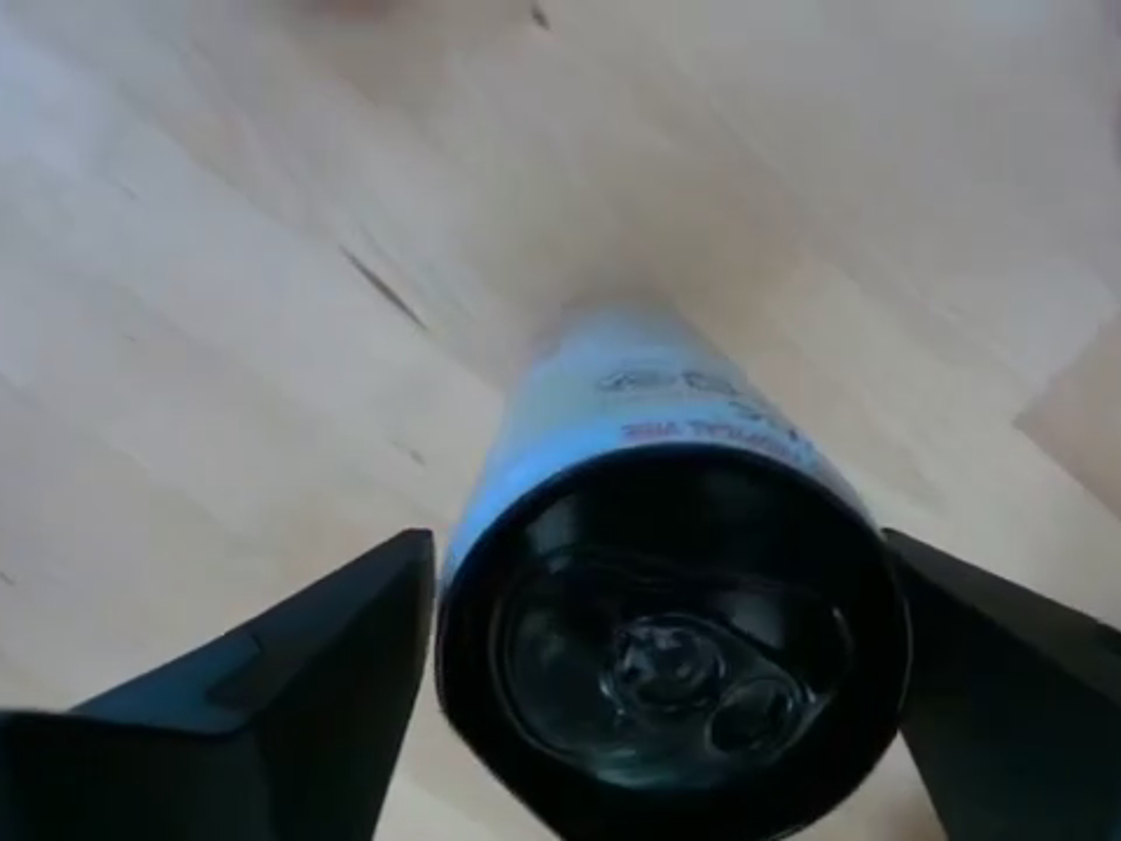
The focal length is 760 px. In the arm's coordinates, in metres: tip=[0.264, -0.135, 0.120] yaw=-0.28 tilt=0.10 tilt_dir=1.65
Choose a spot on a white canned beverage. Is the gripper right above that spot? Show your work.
White canned beverage: at (629, 412)
Where the gripper would land: (637, 560)
Error right in the image ≈ -0.002 m
Error up in the image ≈ 0.025 m
Image right, in the arm's axes = (cos(yaw), sin(yaw)) = (cos(-0.28), sin(-0.28)) = (0.961, -0.276)
Image up, in the arm's axes = (-sin(yaw), cos(yaw)) = (0.276, 0.961)
Move = error right × image right + error up × image up = -0.002 × (0.961, -0.276) + 0.025 × (0.276, 0.961) = (0.005, 0.025) m
Target = tip + move = (0.264, -0.135) + (0.005, 0.025) = (0.269, -0.110) m
Length of the move = √(0.005² + 0.025²) = 0.025 m
Lined up (within 0.02 m)? 0.025 ≥ 0.02, so no
